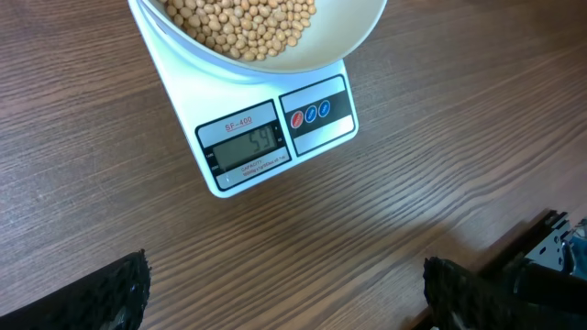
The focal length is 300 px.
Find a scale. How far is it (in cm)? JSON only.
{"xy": [261, 122], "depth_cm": 24.2}
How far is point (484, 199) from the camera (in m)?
0.40
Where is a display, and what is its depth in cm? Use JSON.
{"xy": [239, 150], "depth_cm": 23.8}
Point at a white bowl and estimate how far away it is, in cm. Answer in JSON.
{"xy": [345, 18], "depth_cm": 20.5}
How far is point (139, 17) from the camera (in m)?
0.20
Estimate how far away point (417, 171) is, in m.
0.34
